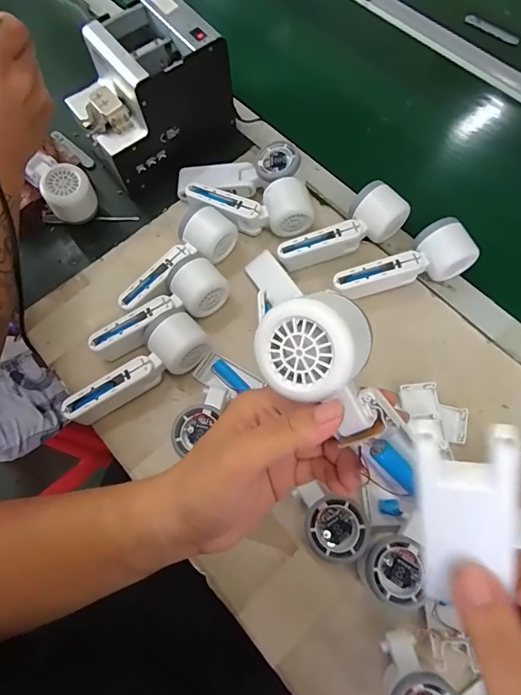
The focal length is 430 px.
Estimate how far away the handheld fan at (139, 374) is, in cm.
46.7
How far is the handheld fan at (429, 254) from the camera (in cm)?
50.3
